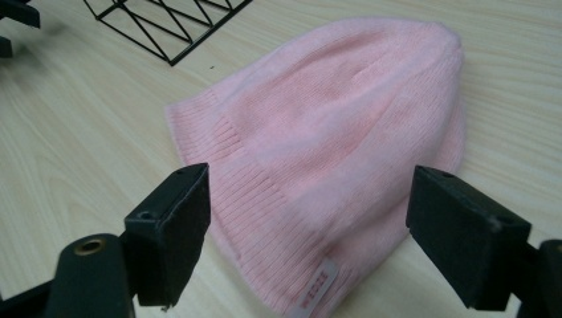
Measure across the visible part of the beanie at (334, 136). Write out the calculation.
True span ≈ 15.9 cm
Edge pixels: (285, 45), (394, 247)
Span in the image = √((394 - 285)² + (247 - 45)²) = 230 px
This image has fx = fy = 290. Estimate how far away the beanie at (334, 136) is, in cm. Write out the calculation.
Depth = focal length · true span / span in the image = 290 · 15.9 / 230 = 20.0 cm
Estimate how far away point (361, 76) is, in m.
0.211
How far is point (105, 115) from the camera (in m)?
0.286
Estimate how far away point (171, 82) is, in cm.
28.9
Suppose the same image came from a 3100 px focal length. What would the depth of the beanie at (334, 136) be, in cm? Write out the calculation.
Depth = focal length · true span / span in the image = 3100 · 15.9 / 230 = 214.3 cm
